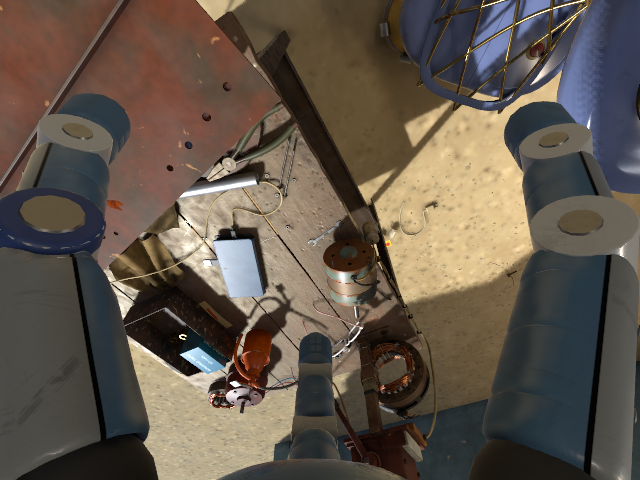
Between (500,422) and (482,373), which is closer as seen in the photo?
(500,422)

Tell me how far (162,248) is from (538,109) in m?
0.724

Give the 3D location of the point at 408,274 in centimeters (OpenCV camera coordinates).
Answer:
(45.5, 17.7, 168.4)

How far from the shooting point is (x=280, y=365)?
97.0cm

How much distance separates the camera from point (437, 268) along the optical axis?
5.453 ft

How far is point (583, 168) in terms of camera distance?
0.077m

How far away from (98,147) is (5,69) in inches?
12.30

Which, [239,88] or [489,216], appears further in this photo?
[489,216]

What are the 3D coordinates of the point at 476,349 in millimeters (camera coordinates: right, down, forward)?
(995, 696, 2080)

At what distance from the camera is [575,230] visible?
0.065 metres

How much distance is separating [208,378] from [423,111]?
1.167 metres

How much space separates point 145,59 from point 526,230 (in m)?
1.677

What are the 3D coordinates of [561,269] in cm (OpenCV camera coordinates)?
(4.5, 0.5, 6.1)

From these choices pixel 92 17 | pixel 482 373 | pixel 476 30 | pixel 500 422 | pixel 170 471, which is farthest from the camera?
pixel 170 471

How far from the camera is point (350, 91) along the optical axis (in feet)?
3.789

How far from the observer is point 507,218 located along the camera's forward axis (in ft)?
4.877

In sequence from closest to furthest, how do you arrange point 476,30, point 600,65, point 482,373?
point 600,65 < point 476,30 < point 482,373

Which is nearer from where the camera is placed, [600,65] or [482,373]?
[600,65]

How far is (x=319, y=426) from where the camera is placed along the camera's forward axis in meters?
0.128

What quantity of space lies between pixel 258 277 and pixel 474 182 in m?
1.068

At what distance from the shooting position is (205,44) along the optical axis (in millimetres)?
273

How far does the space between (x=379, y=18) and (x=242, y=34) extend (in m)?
0.747

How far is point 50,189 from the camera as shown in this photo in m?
0.069
